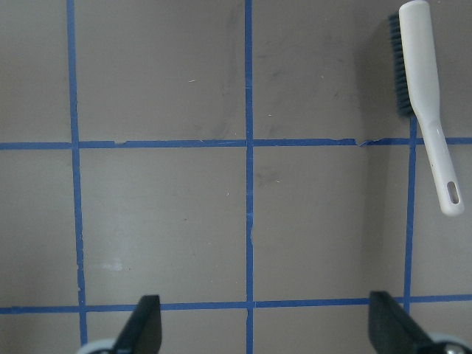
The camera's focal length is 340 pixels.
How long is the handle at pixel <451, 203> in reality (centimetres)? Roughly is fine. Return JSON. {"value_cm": 12}
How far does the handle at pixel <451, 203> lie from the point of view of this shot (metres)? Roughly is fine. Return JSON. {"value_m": 0.42}
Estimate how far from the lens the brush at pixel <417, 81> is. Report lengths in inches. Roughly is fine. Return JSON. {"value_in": 17}
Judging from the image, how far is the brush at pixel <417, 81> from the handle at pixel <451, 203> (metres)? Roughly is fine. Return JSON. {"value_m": 0.16}
